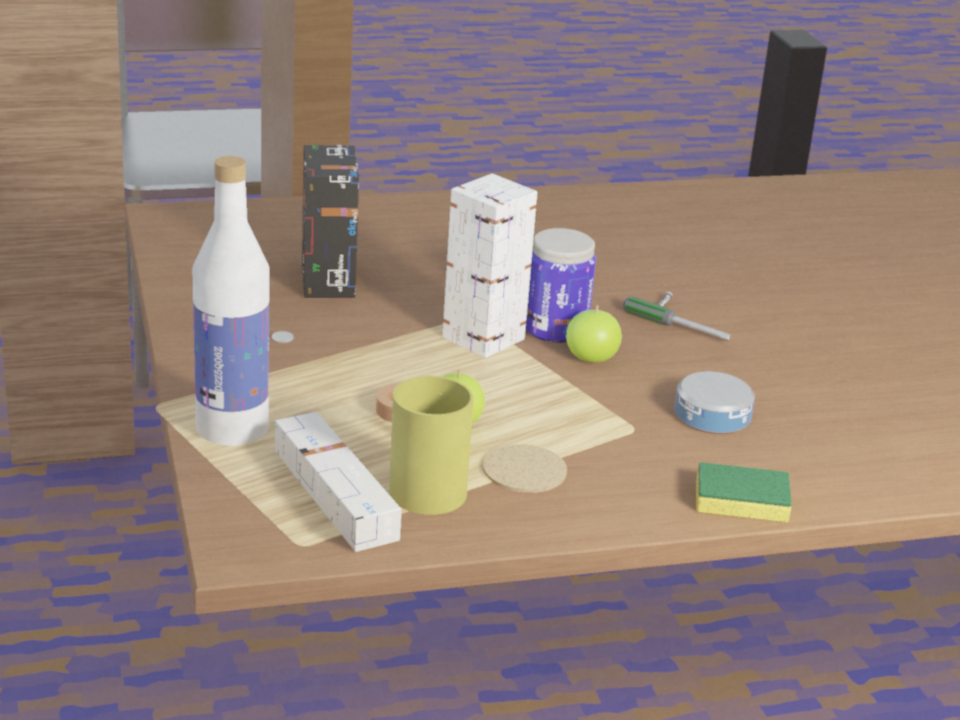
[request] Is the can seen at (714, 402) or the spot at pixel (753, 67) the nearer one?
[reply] the can seen at (714, 402)
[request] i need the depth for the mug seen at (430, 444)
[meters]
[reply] about 1.62 meters
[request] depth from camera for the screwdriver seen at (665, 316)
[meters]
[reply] about 2.03 meters
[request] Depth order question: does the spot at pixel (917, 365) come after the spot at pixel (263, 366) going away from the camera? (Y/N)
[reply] Y
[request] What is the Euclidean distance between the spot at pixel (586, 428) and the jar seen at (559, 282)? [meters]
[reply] about 0.21 meters
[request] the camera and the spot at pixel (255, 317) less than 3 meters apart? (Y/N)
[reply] Y
